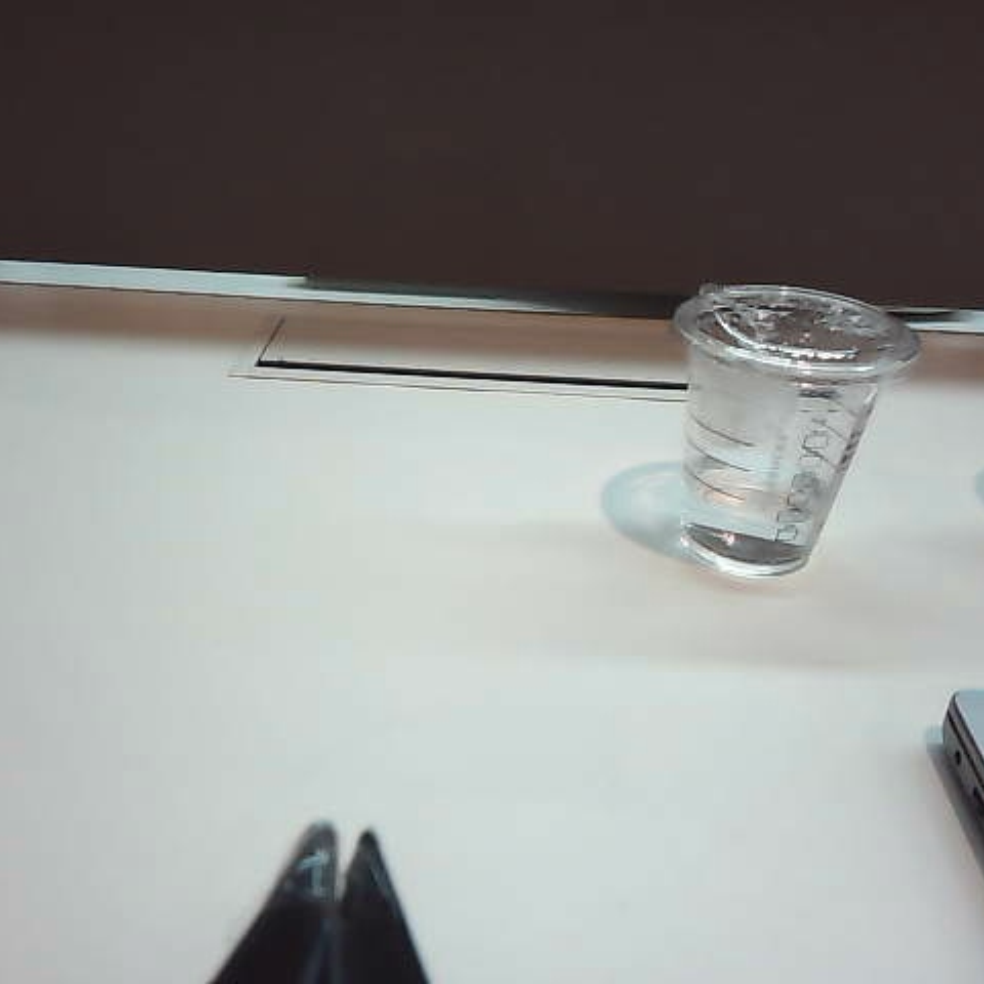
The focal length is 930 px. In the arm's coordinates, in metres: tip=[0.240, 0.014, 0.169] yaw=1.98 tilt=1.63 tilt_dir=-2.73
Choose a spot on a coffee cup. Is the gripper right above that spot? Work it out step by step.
Coffee cup: pixel (780, 429)
Spot straight below the gripper: below the image
Offset right in the image: about 0.150 m
Offset up in the image: about 0.293 m
Image right, in the arm's axes = (cos(yaw), sin(yaw)) = (cos(1.98), sin(1.98)) = (-0.398, 0.917)
Image up, in the arm's axes = (-sin(yaw), cos(yaw)) = (-0.917, -0.398)
Move = offset right * image right + offset up * image up = 0.150 * (-0.398, 0.917) + 0.293 * (-0.917, -0.398) = (-0.328, 0.021) m
Goal = tip + move = (0.240, 0.014) + (-0.328, 0.021) = (-0.088, 0.035) m
Distance to move = sqrt((-0.328)^2 + 0.021^2) = 0.329 m
Lined up (within 0.02 m)? 0.329 >= 0.02, so no
